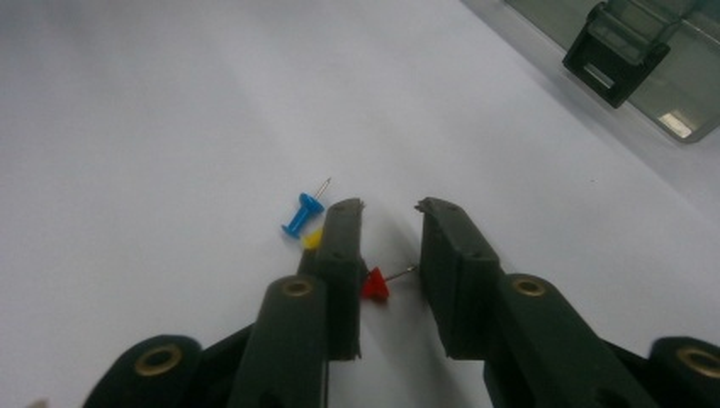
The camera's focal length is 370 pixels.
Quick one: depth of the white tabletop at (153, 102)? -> 14.3cm.
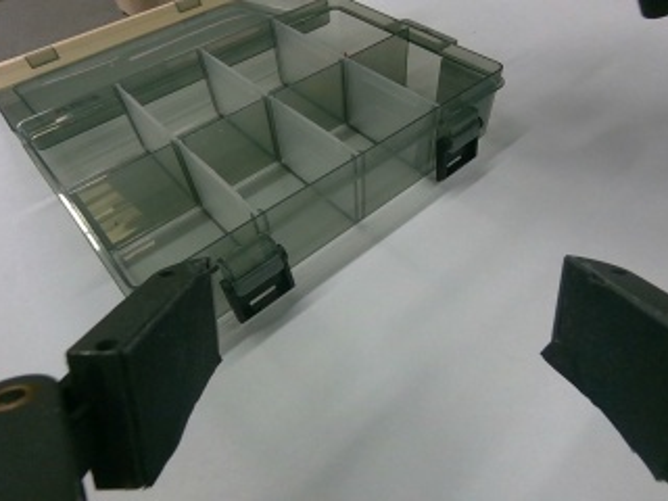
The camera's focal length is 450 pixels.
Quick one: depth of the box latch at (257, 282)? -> 17.0cm.
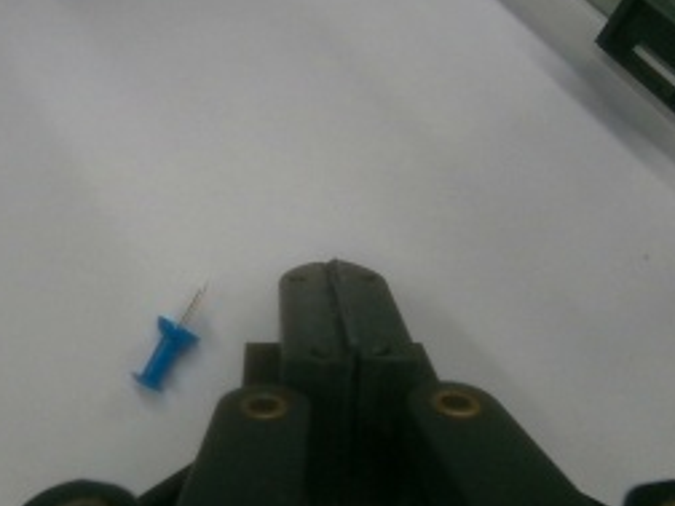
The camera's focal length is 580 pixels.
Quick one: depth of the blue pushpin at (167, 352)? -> 11.2cm.
